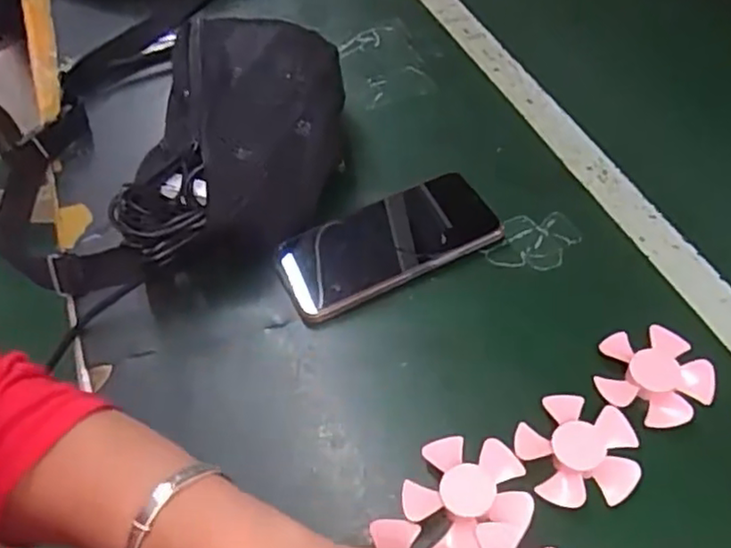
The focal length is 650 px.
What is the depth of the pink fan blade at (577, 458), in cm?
39.6
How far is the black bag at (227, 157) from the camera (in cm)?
52.8
